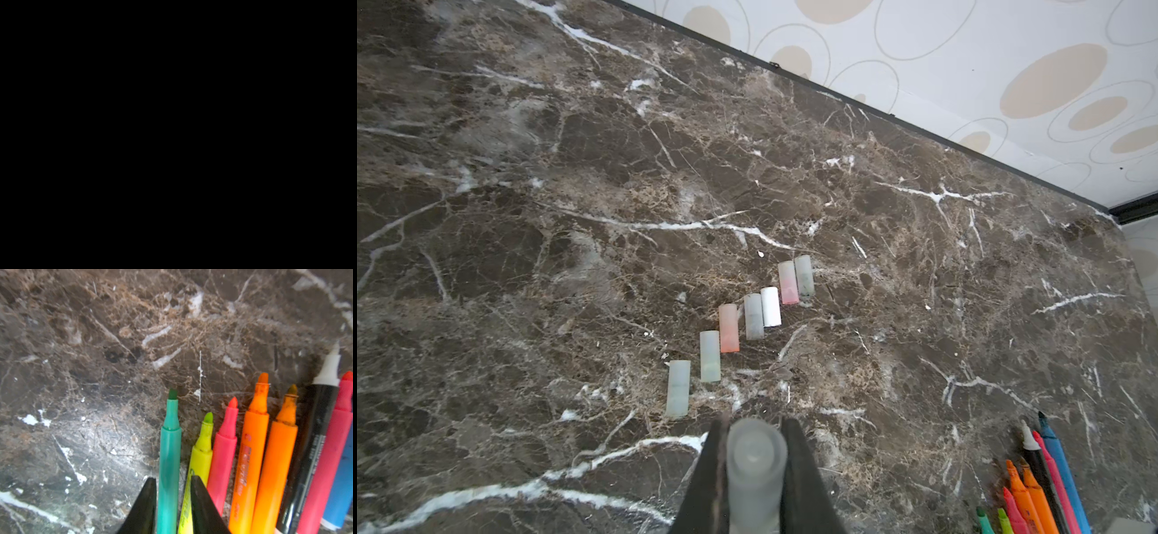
how far ahead of the gripper tips is the green pen located at x=170, y=443 along its axis
Tell me briefly.
Answer: 15 millimetres more.
Sideways and up-down adjustment to point the claw at the green pen located at x=170, y=443? Tell me briefly.
Answer: Move the gripper 3 millimetres left and 19 millimetres up.
